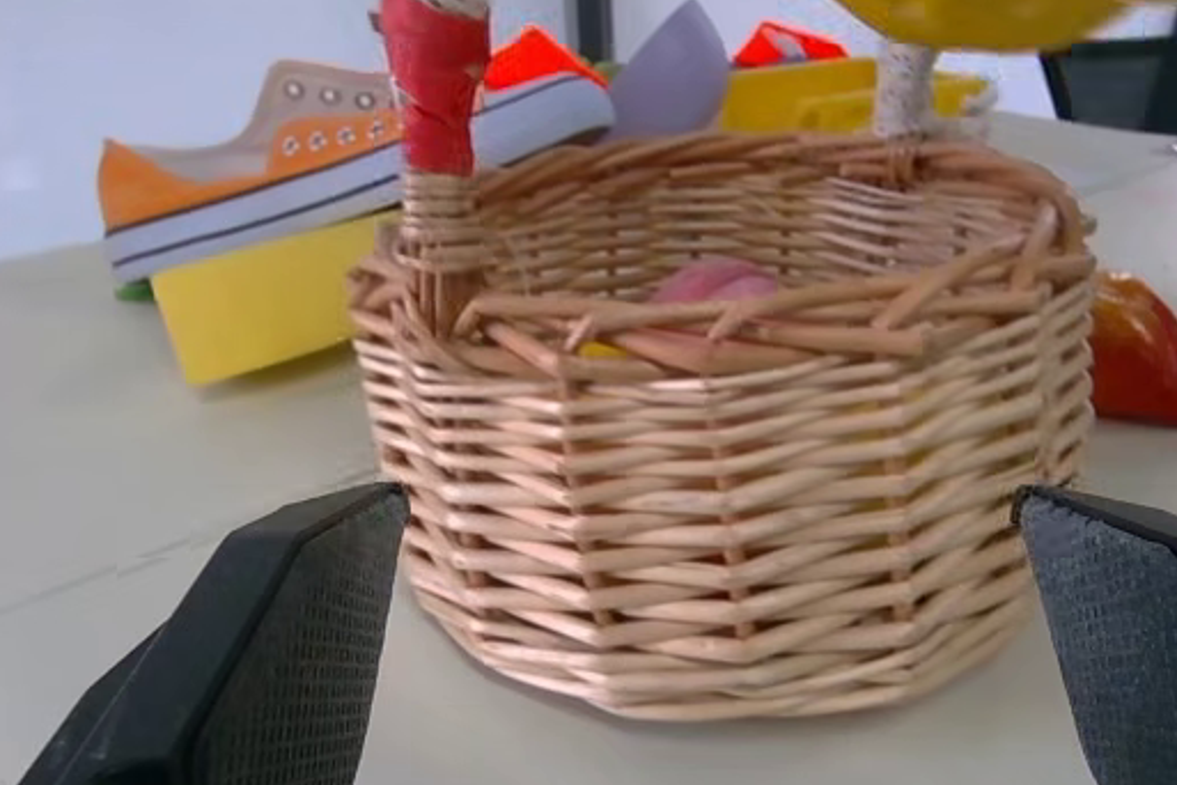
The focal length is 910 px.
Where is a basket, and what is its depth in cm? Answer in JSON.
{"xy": [705, 510], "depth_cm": 18.0}
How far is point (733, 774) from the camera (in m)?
0.203
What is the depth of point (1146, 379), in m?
0.323
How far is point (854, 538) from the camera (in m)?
0.187
